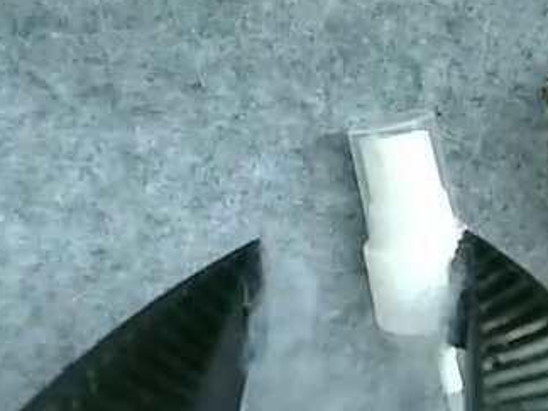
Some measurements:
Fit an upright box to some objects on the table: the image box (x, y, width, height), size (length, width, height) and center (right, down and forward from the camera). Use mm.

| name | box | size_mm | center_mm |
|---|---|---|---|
| white plastic bottle | [350, 112, 115, 225] | [42, 20, 20] | [26, 4, 156] |

